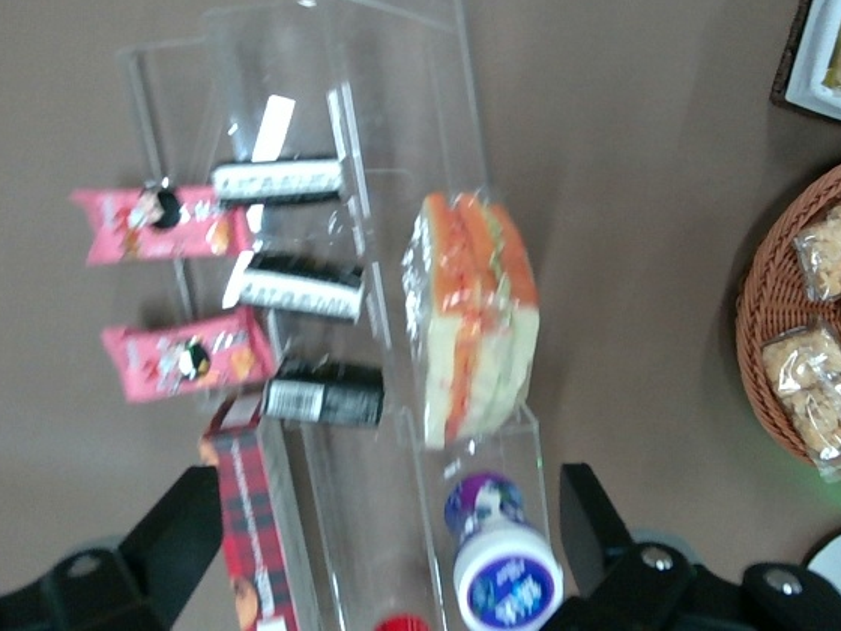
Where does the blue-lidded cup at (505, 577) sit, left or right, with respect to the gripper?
Right.

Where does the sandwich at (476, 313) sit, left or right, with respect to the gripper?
Right.

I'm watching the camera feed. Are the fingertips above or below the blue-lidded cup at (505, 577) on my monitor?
Above.

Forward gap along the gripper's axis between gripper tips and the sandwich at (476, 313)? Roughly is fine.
About 10 cm.

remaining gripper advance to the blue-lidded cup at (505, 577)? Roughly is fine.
About 12 cm.

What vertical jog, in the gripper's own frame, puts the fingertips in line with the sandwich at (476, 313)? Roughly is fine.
2 cm up.

